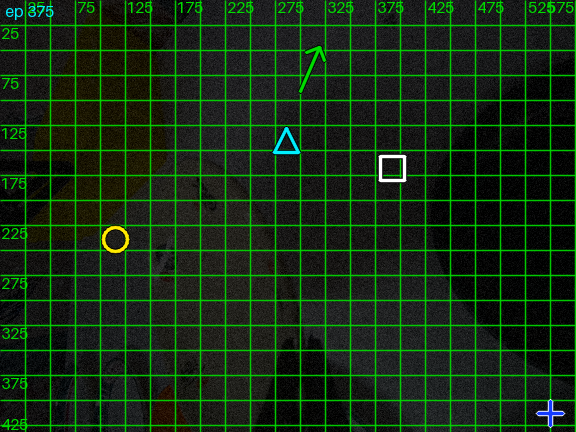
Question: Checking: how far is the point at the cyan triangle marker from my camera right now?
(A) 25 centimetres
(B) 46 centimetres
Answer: (A)

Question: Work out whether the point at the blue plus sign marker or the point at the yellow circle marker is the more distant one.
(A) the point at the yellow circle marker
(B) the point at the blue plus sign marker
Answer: (A)

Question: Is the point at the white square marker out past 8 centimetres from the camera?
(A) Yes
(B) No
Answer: (A)

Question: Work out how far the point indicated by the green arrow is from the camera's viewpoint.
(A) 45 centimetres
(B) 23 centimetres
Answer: (B)

